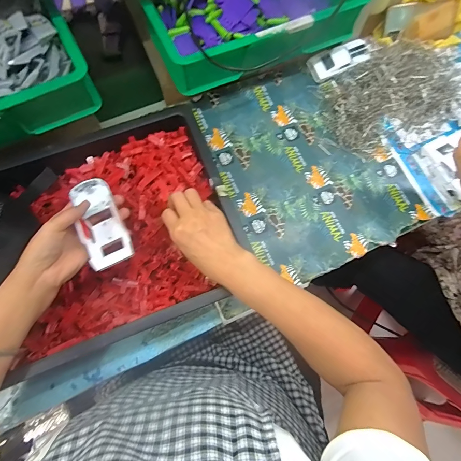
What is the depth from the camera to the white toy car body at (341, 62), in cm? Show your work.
Edge pixels: (310, 73), (369, 44)
True span across the line of sight ~ 13.6 cm
Span in pixels = sqrt((369 - 310)**2 + (73 - 44)**2) = 66 px
Focal length ~ 300 px
Depth = focal length * true span / span in pixels = 300 * 13.6 / 66 = 61.8 cm
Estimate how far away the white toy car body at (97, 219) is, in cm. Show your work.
Edge pixels: (83, 181), (115, 264)
True span across the line of sight ~ 12.6 cm
Span in pixels = sqrt((115 - 83)**2 + (264 - 181)**2) = 89 px
Depth = focal length * true span / span in pixels = 300 * 12.6 / 89 = 42.5 cm
